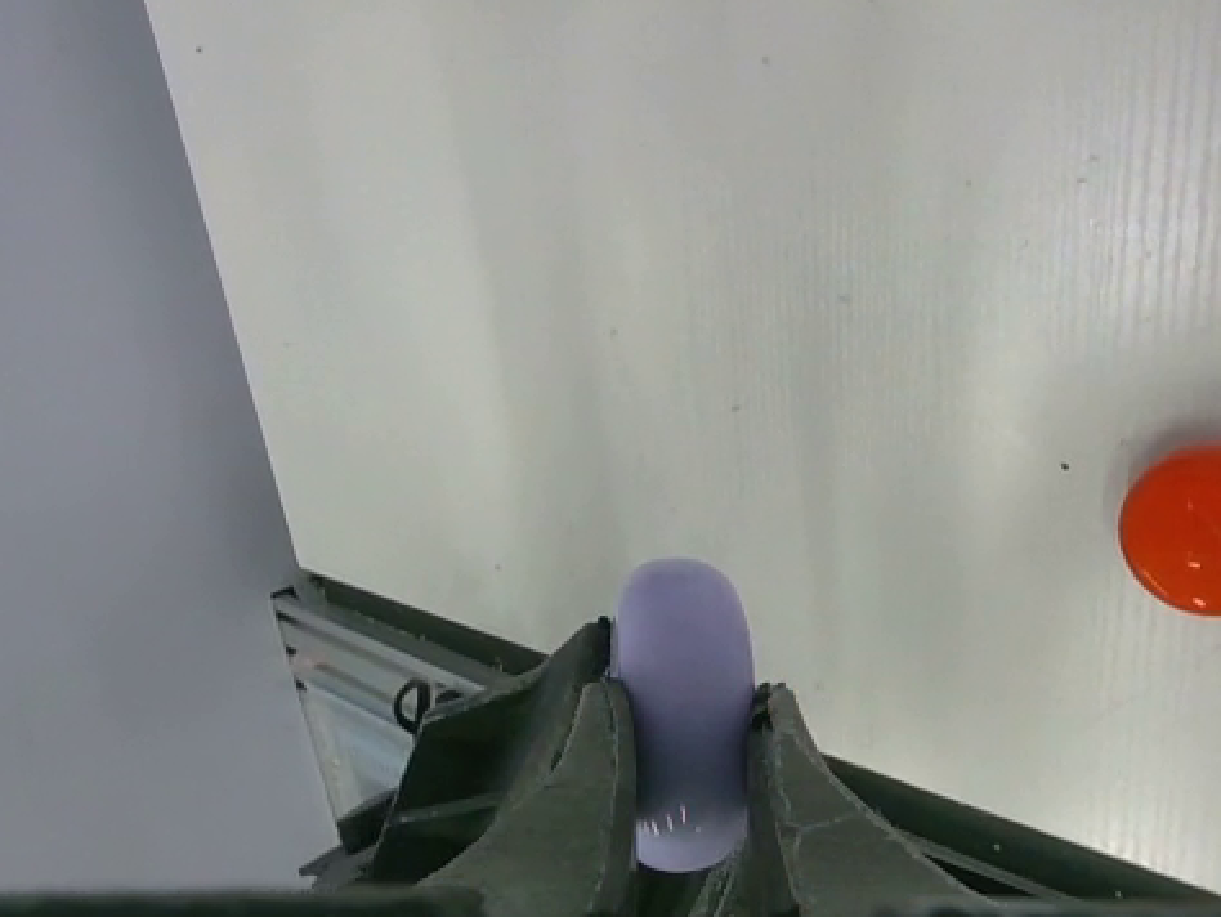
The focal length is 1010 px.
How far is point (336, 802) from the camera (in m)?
0.823
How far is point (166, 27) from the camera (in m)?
0.558
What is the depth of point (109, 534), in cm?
65.9
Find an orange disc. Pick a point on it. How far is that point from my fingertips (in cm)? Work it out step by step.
Where the fingertips would meet: pixel (703, 707), depth ≈ 14.9 cm
Orange disc: pixel (1217, 531), depth ≈ 27.3 cm
Forward = object depth - fingertip depth = 27.3 - 14.9 = 12.4 cm
Right of the fingertips ≈ 13.9 cm
Down from the fingertips ≈ -3.4 cm
Straight-line distance = √(forward² + right² + down²) = √(12.4² + 13.9² + (-3.4)²) = 18.9 cm
